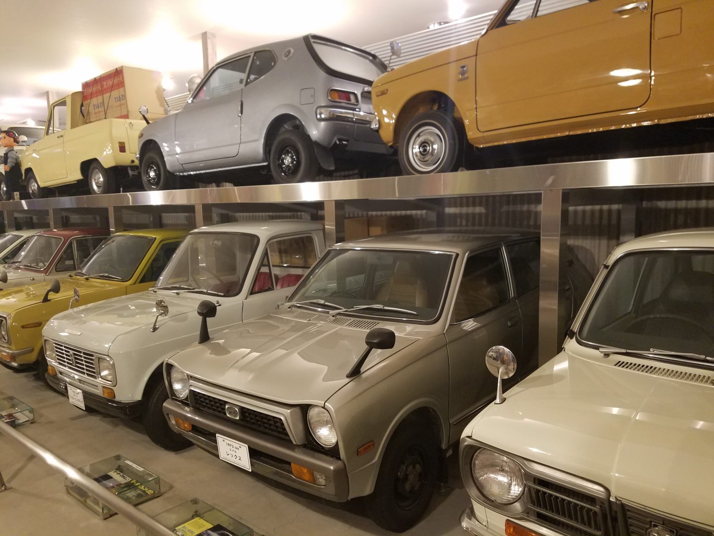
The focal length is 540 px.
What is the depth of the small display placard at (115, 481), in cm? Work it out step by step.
Edge pixels: (64, 482), (161, 493)
True size ≈ 50.1 cm
Size in the image = √((161 - 64)² + (493 - 482)²) = 98 px
Distance from the camera = focal length · true size / size in the image = 540 · 50.1 / 98 = 276.1 cm
